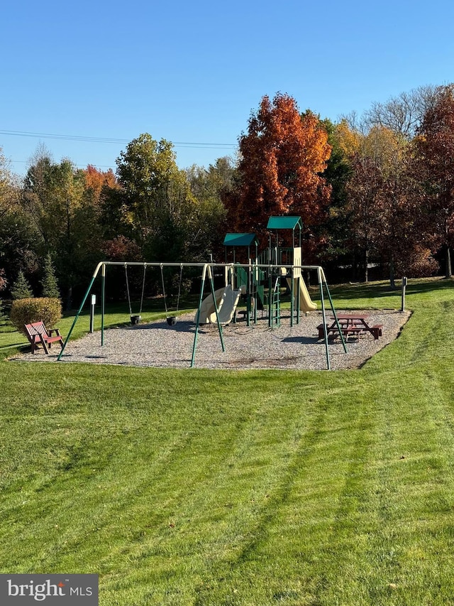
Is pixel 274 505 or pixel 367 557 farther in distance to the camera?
pixel 274 505

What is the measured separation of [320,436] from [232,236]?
14.2m

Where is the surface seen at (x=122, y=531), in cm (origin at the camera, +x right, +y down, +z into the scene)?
(-109, 236, 595)

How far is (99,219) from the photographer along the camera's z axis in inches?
1510

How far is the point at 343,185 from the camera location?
3531 centimetres

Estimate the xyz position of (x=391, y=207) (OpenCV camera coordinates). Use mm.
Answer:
(8504, -4922, 29672)

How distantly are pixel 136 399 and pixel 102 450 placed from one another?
2253mm

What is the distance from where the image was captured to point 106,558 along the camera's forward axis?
531cm

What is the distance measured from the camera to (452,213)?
94.9 ft

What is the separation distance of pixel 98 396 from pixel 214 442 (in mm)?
3477

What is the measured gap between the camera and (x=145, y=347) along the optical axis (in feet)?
51.8

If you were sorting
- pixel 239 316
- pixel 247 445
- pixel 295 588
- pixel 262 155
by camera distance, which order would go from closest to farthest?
pixel 295 588 → pixel 247 445 → pixel 239 316 → pixel 262 155

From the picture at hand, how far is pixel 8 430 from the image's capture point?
967 centimetres

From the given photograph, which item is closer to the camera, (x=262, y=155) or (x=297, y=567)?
(x=297, y=567)

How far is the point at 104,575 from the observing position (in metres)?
4.91

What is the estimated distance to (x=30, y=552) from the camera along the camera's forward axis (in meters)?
5.77

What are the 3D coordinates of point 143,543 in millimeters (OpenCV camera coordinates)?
(-804, 2320, 5527)

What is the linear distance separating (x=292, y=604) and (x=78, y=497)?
13.1ft

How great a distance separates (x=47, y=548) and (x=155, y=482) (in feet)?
5.75

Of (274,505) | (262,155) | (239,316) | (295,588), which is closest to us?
(295,588)

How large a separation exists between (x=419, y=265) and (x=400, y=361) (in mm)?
17335

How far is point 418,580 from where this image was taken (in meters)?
4.04
